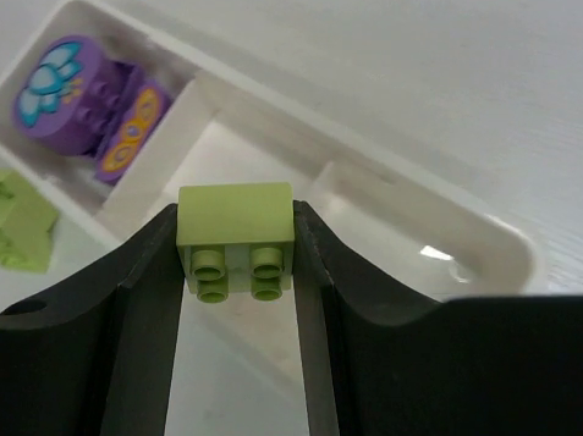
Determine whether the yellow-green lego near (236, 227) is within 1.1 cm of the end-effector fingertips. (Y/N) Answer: N
